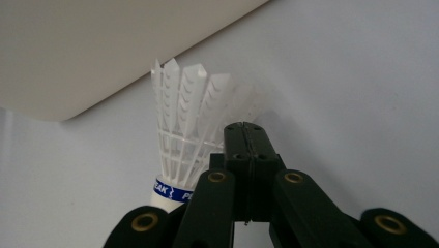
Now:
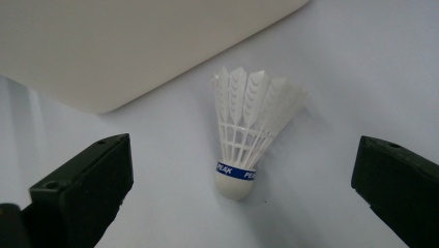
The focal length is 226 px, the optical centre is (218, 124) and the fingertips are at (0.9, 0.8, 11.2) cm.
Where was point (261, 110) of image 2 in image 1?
[199, 114]
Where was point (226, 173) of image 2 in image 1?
[161, 193]
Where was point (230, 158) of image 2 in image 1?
[168, 174]
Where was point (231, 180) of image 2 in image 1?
[165, 202]
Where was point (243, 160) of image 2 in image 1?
[183, 178]
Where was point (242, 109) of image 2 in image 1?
[177, 113]
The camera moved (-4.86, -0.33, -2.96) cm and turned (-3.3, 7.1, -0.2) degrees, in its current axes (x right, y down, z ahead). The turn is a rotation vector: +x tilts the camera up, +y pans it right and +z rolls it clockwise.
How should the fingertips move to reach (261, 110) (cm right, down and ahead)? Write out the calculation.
In image 1: (199, 114)
Lens distortion: small
Corrected for the turn = (199, 114) rotated by (3.3, -7.1, 0.2) degrees = (170, 100)
Shift in x = 170 - 261 = -91 px
Pixels from centre = 170 - 218 = -48 px
Depth = (focal length * move right - pixels from centre * move ahead) / shift = (226 * (-4.86) - (-48) * (-2.96)) / (-91) = (-1098.36 - 142.08) / (-91) = -1240.44 / (-91) = 13.6 cm
Right of the camera = (x - centre x) * depth / focal length = (261 - 218) * 13.6 / 226 = 2.6 cm
Down from the camera = (y - centre y) * depth / focal length = (110 - 124) * 13.6 / 226 = -0.8 cm
Offset = (right, down, depth) - fingertips = (2.6, -0.8, 13.6) - (0.9, 0.8, 11.2) = (1.7, -1.6, 2.4) cm
Between the fingers? no
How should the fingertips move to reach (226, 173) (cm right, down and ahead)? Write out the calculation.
In image 1: (161, 193)
Lens distortion: small
Corrected for the turn = (161, 193) rotated by (3.3, -7.1, 0.2) degrees = (131, 181)
Shift in x = 131 - 226 = -95 px
Pixels from centre = 131 - 218 = -87 px
Depth = (focal length * move right - pixels from centre * move ahead) / shift = (226 * (-4.86) - (-87) * (-2.96)) / (-95) = (-1098.36 - 257.52) / (-95) = -1355.88 / (-95) = 14.3 cm
Right of the camera = (x - centre x) * depth / focal length = (226 - 218) * 14.3 / 226 = 0.5 cm
Down from the camera = (y - centre y) * depth / focal length = (173 - 124) * 14.3 / 226 = 3.1 cm
Offset = (right, down, depth) - fingertips = (0.5, 3.1, 14.3) - (0.9, 0.8, 11.2) = (-0.4, 2.3, 3.1) cm
Between the fingers? no
